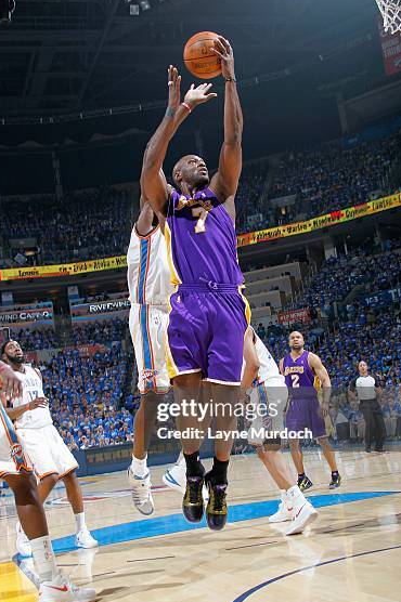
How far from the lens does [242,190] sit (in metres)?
31.2

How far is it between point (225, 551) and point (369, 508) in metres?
1.88

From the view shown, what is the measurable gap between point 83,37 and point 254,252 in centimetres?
1063

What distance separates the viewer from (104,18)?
948 inches

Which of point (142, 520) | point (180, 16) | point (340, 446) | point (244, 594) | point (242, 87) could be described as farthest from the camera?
point (242, 87)

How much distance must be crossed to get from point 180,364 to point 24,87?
27641 mm

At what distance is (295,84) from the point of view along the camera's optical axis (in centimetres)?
3115

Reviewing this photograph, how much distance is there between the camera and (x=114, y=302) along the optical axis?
30.2 meters

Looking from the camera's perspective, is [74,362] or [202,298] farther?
[74,362]

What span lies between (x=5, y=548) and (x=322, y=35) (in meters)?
26.2

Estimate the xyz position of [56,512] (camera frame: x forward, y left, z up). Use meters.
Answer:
(10.51, 2.15, -3.17)

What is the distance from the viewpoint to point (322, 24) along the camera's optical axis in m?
28.7

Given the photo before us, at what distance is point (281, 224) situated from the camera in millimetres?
28232

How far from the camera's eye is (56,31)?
23.7 metres

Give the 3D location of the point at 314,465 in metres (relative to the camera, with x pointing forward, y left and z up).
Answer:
(12.95, -2.10, -3.02)

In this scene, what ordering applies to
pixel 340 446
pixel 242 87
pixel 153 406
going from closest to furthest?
pixel 153 406 < pixel 340 446 < pixel 242 87

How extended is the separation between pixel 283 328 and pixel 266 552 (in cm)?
2105

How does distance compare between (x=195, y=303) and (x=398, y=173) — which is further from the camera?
(x=398, y=173)

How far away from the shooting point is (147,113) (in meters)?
32.2

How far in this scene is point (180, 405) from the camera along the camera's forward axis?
4.15m

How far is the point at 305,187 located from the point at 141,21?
966 cm

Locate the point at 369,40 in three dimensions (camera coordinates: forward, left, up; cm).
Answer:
(2867, -681, 1053)

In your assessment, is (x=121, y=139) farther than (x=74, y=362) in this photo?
Yes
